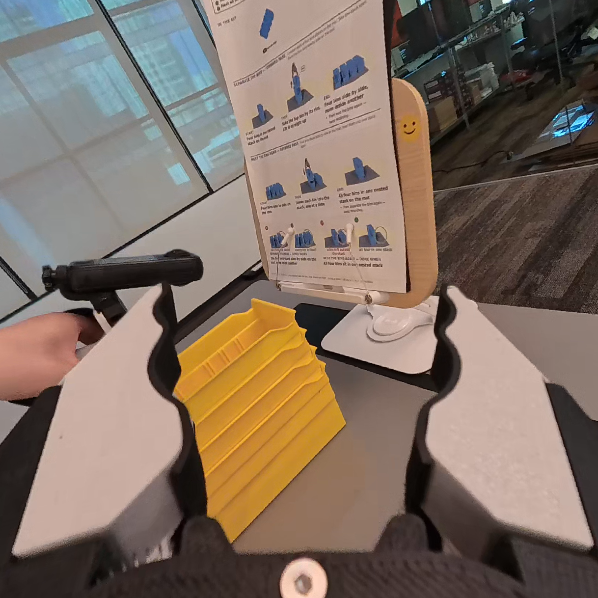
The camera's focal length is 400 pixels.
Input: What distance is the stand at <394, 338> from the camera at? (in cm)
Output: 59.7 centimeters
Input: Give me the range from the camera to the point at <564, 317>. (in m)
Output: 0.486 meters
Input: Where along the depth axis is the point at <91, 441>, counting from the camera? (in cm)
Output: 7.4 centimeters
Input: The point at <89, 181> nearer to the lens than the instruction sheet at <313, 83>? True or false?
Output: false
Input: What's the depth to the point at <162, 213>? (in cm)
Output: 320.4 centimeters
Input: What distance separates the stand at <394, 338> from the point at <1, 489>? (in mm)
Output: 567 millimeters
